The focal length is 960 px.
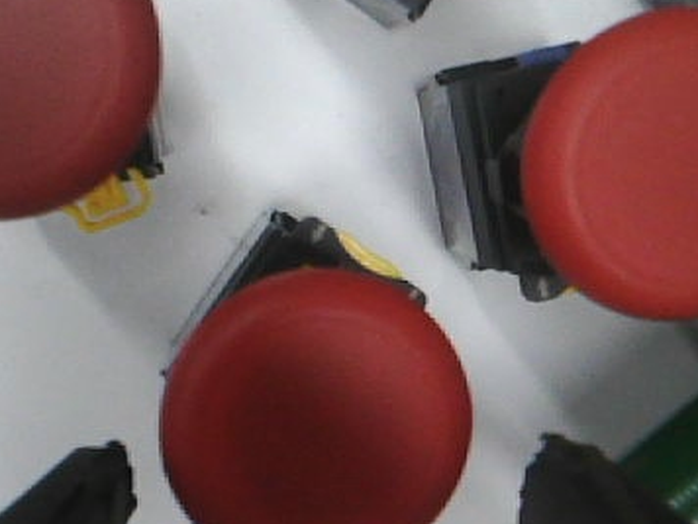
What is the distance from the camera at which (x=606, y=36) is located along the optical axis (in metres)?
0.118

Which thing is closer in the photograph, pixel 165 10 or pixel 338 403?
pixel 338 403

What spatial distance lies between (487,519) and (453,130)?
85 mm

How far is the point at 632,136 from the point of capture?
0.116 m

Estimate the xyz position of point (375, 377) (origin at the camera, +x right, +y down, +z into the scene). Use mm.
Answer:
(3, 14, 115)

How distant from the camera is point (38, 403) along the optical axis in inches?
7.23

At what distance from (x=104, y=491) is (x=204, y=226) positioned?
81mm

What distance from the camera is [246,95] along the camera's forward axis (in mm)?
183

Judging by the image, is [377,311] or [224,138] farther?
[224,138]

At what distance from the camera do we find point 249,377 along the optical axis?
113mm

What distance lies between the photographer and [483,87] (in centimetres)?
15.3

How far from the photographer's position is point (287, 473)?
11.4cm

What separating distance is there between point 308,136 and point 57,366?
6.5cm

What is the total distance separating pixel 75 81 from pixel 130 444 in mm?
99

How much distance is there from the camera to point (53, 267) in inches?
7.15

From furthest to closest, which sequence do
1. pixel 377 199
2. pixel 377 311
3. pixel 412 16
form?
1. pixel 377 199
2. pixel 412 16
3. pixel 377 311

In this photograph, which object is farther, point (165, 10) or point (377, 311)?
point (165, 10)

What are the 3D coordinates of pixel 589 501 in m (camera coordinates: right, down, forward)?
(0.026, 0.026, 0.105)

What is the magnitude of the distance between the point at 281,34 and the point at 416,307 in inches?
3.32

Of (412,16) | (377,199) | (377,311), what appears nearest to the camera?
(377,311)

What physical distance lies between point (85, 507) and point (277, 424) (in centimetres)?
2.4

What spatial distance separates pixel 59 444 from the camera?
185mm

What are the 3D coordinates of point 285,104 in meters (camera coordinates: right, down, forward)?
(-0.012, -0.030, 0.185)
